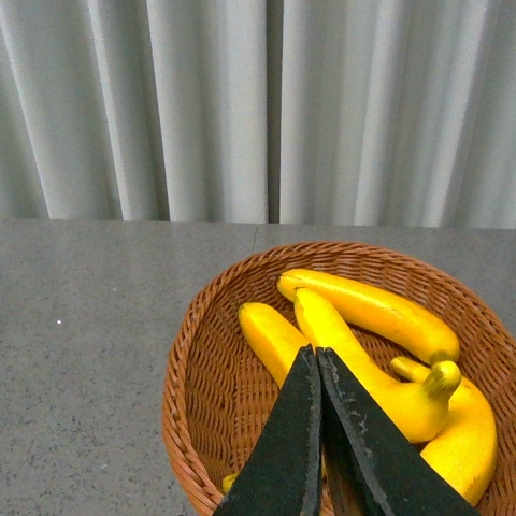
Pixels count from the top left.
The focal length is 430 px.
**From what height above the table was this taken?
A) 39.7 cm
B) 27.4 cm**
B)

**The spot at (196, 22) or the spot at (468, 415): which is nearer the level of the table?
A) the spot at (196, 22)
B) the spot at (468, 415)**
B)

